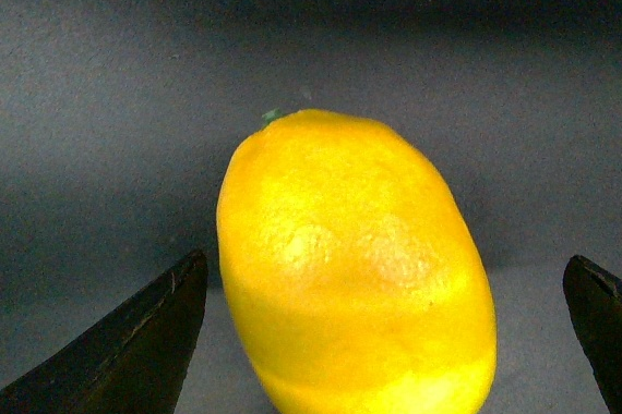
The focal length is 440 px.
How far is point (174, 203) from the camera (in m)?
0.124
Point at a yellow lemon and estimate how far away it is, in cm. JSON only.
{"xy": [357, 288], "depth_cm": 7.6}
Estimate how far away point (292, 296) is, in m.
0.076
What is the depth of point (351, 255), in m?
0.077
